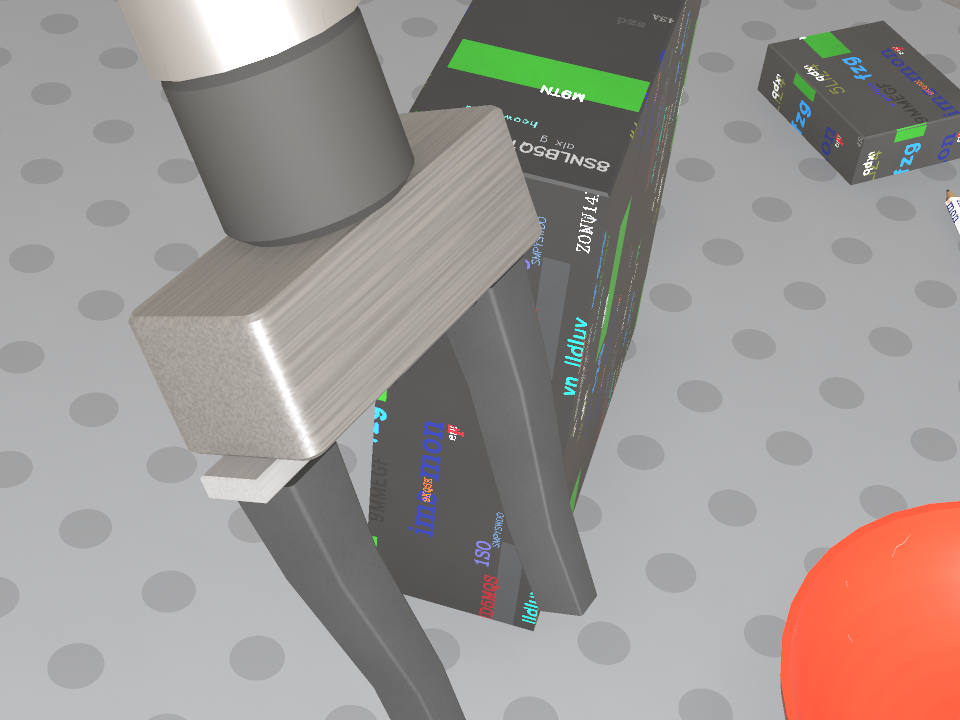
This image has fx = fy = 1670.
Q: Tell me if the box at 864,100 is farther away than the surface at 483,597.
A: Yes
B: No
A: A: Yes
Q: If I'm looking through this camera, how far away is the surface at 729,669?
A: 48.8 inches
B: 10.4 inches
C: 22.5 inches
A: C: 22.5 inches
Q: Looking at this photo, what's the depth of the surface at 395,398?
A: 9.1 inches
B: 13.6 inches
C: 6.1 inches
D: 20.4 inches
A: D: 20.4 inches
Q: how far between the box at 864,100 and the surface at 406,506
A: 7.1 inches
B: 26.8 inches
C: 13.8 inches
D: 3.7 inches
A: C: 13.8 inches
